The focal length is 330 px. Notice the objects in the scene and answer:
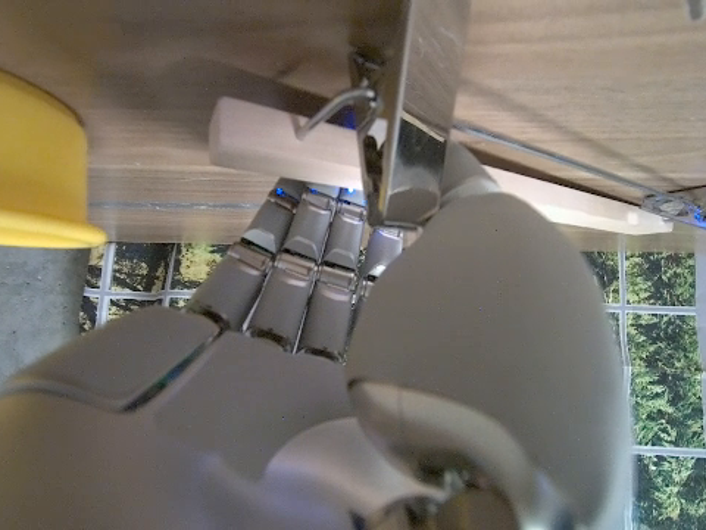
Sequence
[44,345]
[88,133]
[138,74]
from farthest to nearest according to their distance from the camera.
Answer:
1. [44,345]
2. [88,133]
3. [138,74]

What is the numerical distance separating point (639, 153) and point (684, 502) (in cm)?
60.7

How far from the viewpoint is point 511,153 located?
0.162 m

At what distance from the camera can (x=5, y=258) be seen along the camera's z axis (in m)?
0.498

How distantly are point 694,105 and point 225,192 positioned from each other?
253 mm

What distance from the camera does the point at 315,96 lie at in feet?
0.387

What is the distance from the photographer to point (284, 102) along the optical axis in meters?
0.125

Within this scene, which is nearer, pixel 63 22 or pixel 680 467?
pixel 63 22

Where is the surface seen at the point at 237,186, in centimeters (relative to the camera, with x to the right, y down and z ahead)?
(-7.9, -5.0, 23.0)

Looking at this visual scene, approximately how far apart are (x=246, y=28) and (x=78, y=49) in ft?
0.178

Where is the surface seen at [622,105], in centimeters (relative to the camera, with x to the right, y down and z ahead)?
(9.9, -5.4, 11.9)

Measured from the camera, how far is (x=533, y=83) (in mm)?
108

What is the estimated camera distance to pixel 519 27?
8.6cm

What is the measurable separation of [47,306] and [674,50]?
2.475ft

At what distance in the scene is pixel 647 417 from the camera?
1.580 feet

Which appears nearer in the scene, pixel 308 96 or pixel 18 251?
pixel 308 96

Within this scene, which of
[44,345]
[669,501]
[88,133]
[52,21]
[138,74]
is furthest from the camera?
[44,345]

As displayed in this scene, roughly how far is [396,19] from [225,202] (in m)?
0.223

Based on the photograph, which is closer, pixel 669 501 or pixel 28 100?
pixel 28 100

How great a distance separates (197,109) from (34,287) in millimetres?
600

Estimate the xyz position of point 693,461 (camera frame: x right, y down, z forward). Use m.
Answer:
(0.516, 0.275, 0.471)

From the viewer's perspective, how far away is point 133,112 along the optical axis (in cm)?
13.8

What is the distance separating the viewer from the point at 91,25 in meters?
0.093
